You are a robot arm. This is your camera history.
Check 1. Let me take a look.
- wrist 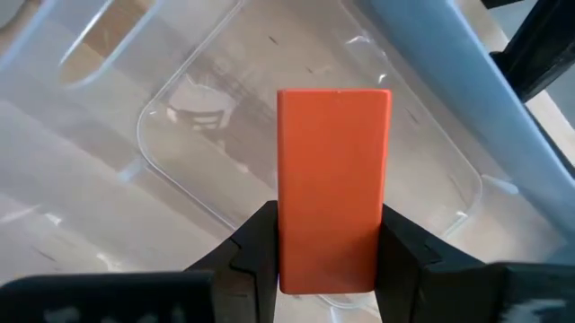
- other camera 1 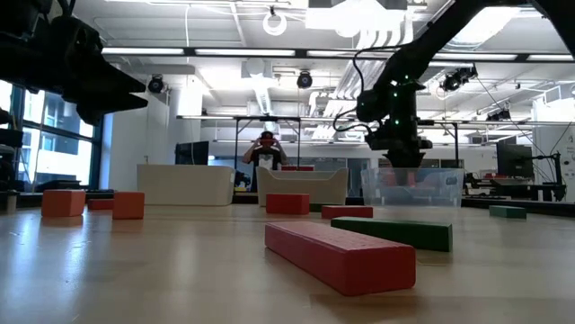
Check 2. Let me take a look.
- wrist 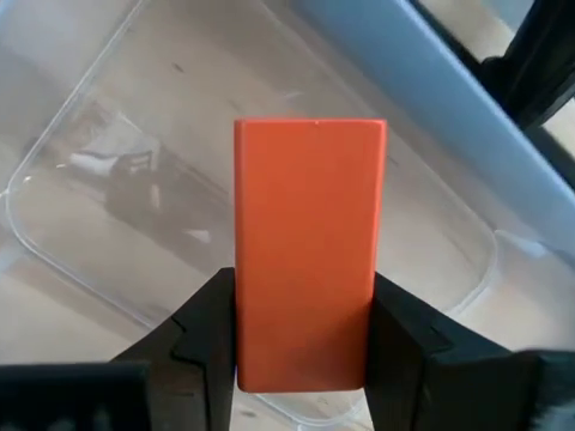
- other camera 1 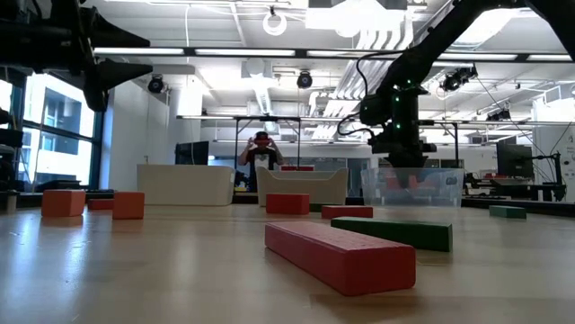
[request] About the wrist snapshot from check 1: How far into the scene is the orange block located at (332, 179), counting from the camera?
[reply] approximately 7.8 cm
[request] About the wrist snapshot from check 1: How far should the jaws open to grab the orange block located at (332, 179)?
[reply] approximately 2.9 cm
